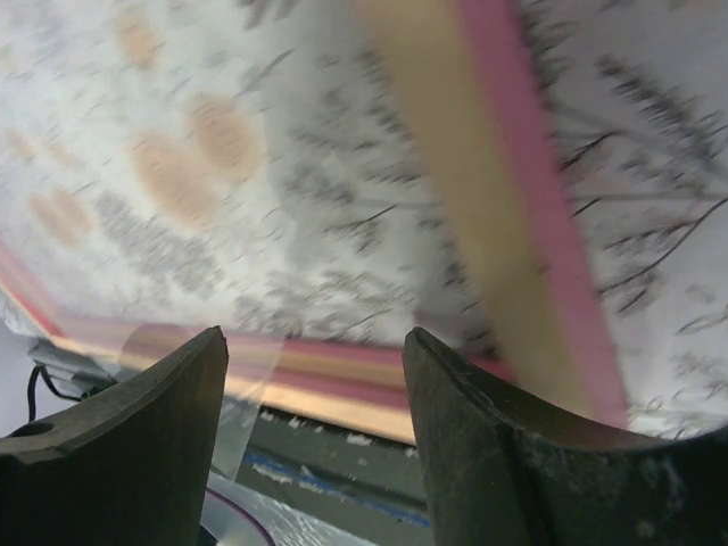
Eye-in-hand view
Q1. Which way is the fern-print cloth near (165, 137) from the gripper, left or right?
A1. Left

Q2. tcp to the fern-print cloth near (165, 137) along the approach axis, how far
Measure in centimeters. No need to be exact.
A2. Around 7 cm

